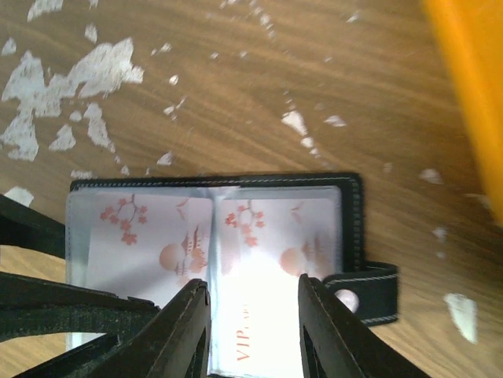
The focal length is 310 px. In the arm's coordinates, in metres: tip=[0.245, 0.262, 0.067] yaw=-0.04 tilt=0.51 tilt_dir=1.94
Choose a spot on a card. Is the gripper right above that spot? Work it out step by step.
Card: at (149, 246)
Spot straight below the gripper: (276, 261)
Error right in the image ≈ -0.064 m
Error up in the image ≈ 0.006 m
Image right, in the arm's axes = (cos(yaw), sin(yaw)) = (cos(-0.04), sin(-0.04)) = (0.999, -0.040)
Image up, in the arm's axes = (-sin(yaw), cos(yaw)) = (0.040, 0.999)
Move = error right × image right + error up × image up = -0.064 × (0.999, -0.040) + 0.006 × (0.040, 0.999) = (-0.064, 0.009) m
Goal = tip + move = (0.245, 0.262) + (-0.064, 0.009) = (0.181, 0.271) m
Distance to move = √((-0.064)² + 0.009²) = 0.065 m
Lined up (within 0.02 m)? 0.065 ≥ 0.02, so no
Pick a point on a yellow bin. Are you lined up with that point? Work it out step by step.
Yellow bin: at (468, 25)
Spot straight below the gripper: (276, 261)
Error right in the image ≈ 0.068 m
Error up in the image ≈ 0.087 m
Image right, in the arm's axes = (cos(yaw), sin(yaw)) = (cos(-0.04), sin(-0.04)) = (0.999, -0.040)
Image up, in the arm's axes = (-sin(yaw), cos(yaw)) = (0.040, 0.999)
Move = error right × image right + error up × image up = 0.068 × (0.999, -0.040) + 0.087 × (0.040, 0.999) = (0.071, 0.084) m
Goal = tip + move = (0.245, 0.262) + (0.071, 0.084) = (0.316, 0.346) m
Distance to move = √(0.071² + 0.084²) = 0.110 m
Lined up (within 0.02 m)? 0.110 ≥ 0.02, so no
